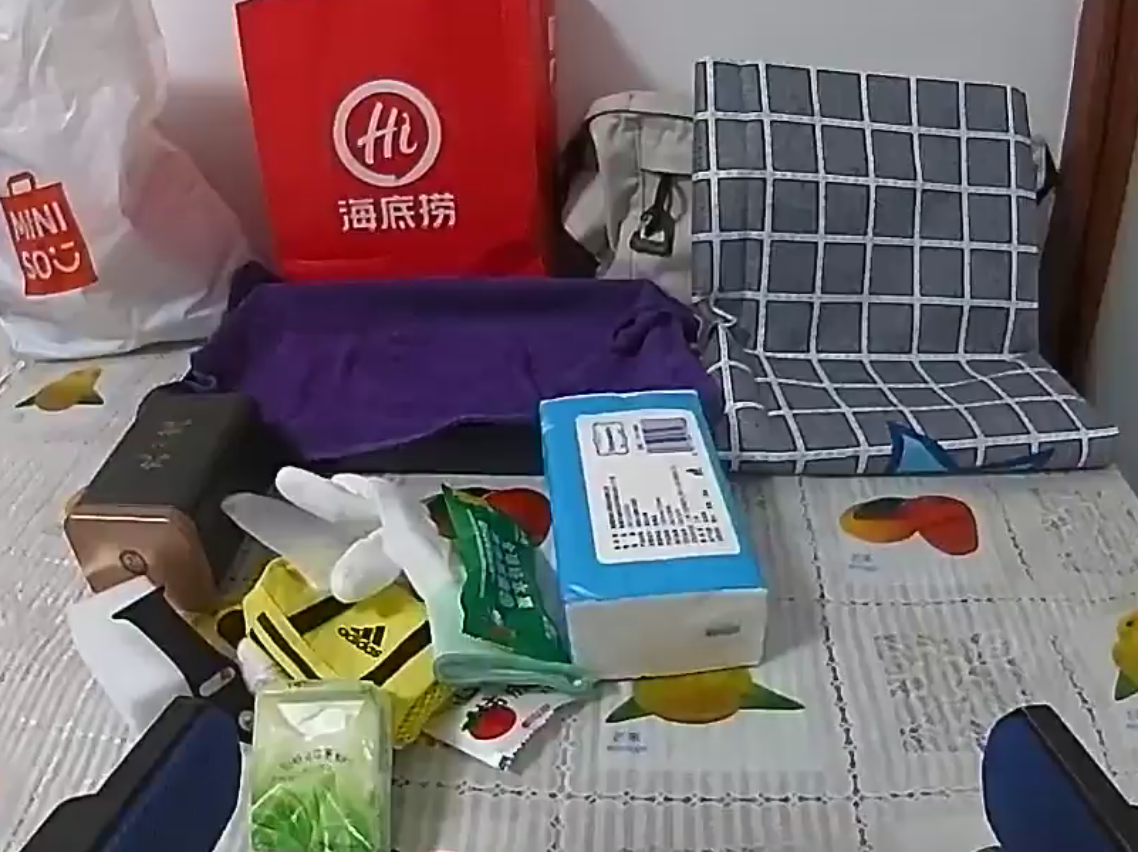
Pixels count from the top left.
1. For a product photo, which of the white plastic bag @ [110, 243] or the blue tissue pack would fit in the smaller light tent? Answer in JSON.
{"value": "the blue tissue pack"}
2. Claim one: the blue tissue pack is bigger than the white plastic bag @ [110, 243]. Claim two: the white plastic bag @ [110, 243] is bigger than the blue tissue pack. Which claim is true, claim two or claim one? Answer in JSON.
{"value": "claim two"}
